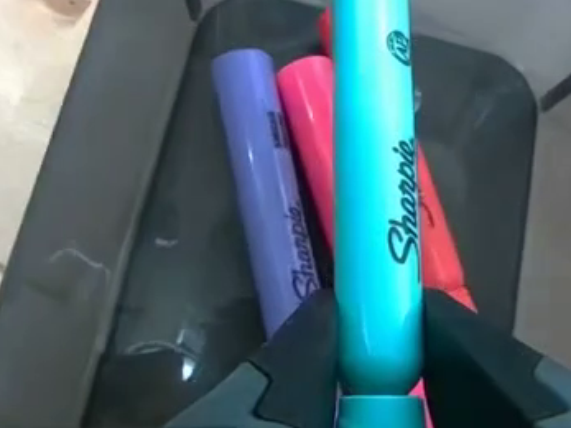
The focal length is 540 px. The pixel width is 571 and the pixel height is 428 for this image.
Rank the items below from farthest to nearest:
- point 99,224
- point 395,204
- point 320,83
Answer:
point 99,224 > point 320,83 > point 395,204

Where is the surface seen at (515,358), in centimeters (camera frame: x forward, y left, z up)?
(7.3, -3.3, -2.0)

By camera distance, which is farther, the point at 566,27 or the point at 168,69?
the point at 168,69

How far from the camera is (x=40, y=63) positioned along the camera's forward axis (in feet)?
0.579

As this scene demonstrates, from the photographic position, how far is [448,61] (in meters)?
0.181

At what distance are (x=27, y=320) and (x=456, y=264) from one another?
0.123m

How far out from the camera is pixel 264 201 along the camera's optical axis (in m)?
0.138

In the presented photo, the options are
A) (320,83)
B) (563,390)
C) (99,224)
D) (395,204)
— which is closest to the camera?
(563,390)

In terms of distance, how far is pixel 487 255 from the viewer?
166 mm

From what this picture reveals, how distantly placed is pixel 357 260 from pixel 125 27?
0.127 meters

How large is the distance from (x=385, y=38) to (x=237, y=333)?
9.3 centimetres

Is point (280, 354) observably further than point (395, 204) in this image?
No

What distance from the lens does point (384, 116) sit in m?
0.105

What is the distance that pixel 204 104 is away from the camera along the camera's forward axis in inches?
6.91

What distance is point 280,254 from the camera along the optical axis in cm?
13.5

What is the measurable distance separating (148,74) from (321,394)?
0.444 ft

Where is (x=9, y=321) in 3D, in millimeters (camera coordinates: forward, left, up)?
(158, 78, -31)

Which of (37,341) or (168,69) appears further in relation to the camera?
(168,69)

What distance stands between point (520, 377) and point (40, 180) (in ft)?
0.484

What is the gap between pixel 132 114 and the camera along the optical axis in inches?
6.85

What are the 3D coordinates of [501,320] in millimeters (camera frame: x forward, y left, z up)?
(161, -67, -33)

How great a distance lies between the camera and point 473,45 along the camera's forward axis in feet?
0.595
